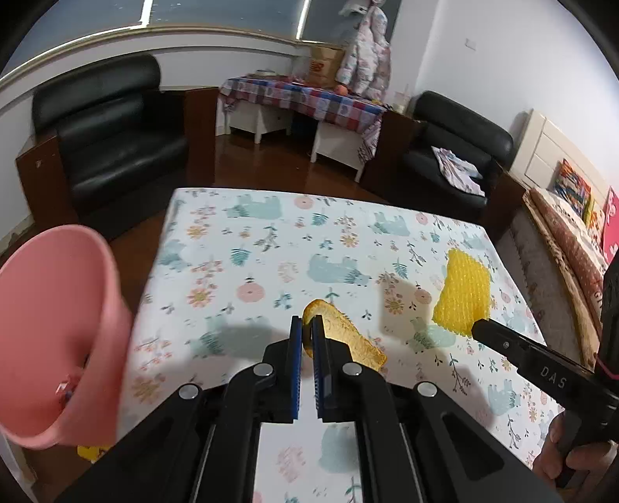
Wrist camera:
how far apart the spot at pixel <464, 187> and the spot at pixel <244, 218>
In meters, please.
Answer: 1.240 meters
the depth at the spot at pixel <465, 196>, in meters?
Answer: 1.060 meters
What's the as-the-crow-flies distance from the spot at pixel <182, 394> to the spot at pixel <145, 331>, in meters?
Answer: 0.121 meters
